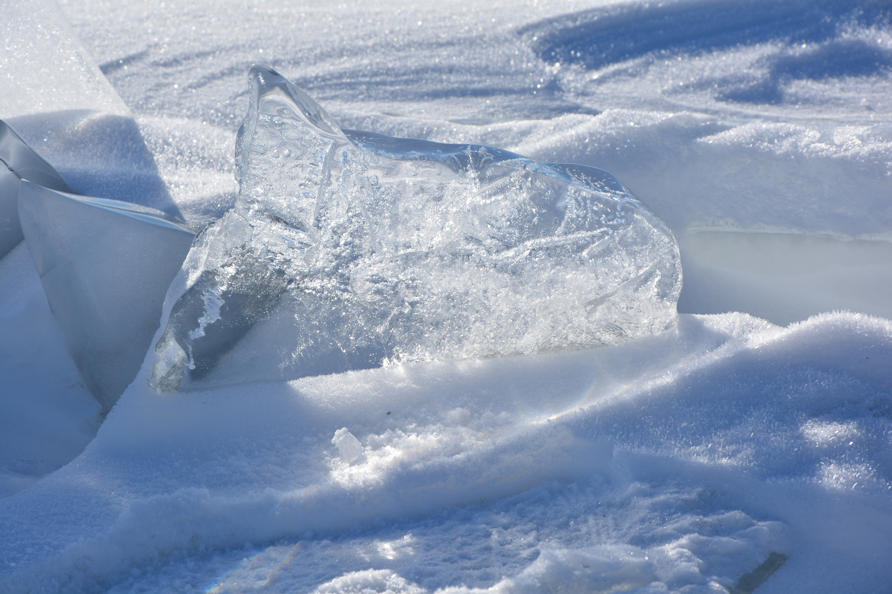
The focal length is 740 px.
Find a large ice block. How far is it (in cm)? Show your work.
Position in the image: (405, 256)
Endpoints: (187, 259), (676, 249)
Size in the image = √((676 - 187)² + (259 - 249)²) = 489 px
True size ≈ 65.0 cm
Depth = focal length · true size / size in the image = 740 · 65.0 / 489 = 98.4 cm
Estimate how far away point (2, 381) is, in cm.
100.1
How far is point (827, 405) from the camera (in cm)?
85.9
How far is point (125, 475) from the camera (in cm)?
83.9
